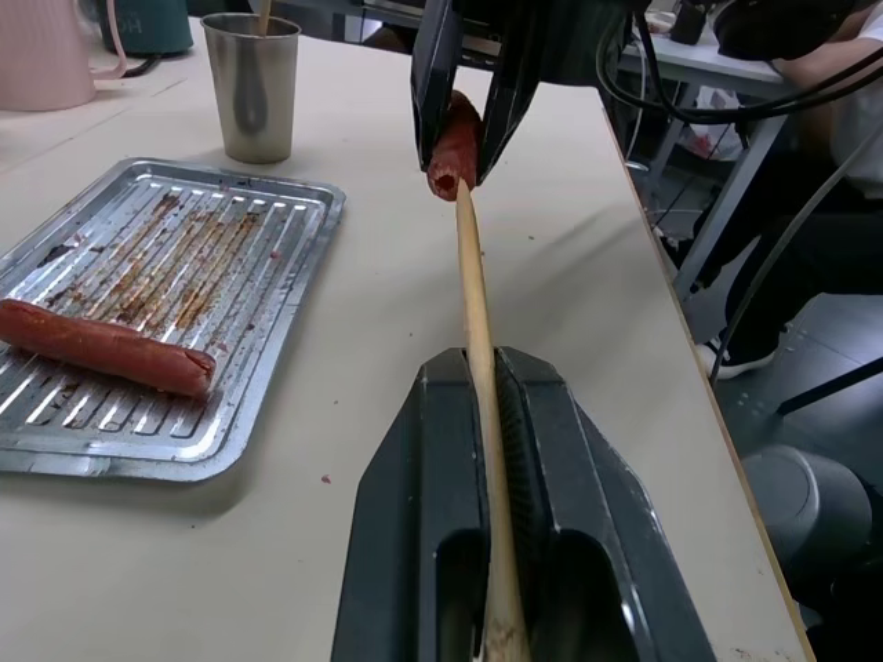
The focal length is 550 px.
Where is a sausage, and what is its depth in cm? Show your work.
Pixel: (451, 151)
Edges: (436, 141), (477, 153)
Size in the image = sqrt((477 - 436)^2 + (153 - 141)^2) = 43 px
True size: about 1.3 cm
Distance from the camera = focal length * true size / size in the image = 550 * 1.3 / 43 = 16.6 cm
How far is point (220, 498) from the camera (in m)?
0.182
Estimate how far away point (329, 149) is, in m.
0.429
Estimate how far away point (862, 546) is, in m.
0.347
